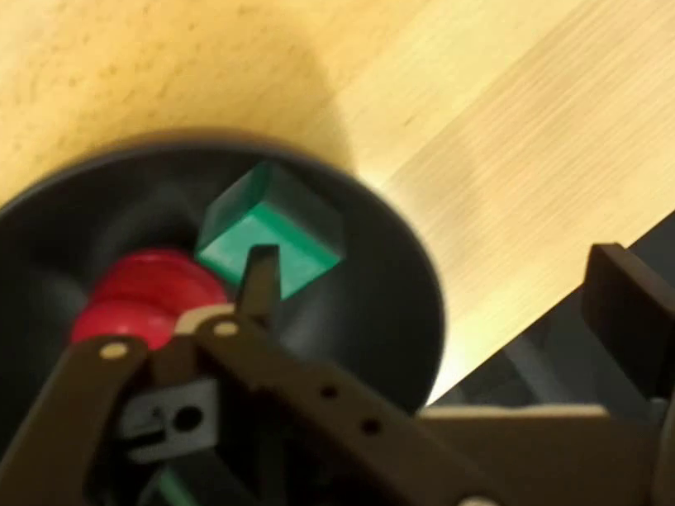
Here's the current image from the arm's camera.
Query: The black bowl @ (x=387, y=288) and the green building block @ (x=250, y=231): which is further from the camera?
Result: black bowl
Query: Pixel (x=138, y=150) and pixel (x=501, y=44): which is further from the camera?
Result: pixel (x=501, y=44)
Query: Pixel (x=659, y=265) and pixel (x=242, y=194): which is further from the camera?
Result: pixel (x=659, y=265)
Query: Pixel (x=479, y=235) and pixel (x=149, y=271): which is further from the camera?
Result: pixel (x=479, y=235)
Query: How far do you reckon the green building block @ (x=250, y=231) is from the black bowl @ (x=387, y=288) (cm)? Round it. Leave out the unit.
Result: 6
